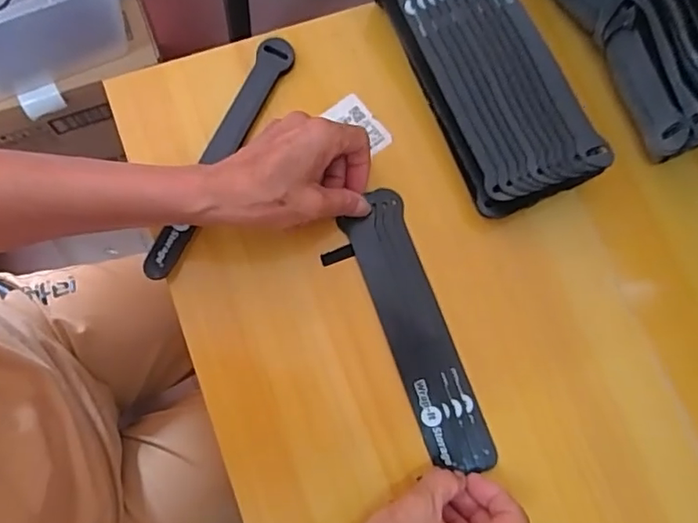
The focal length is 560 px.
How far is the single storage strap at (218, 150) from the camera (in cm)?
39.8
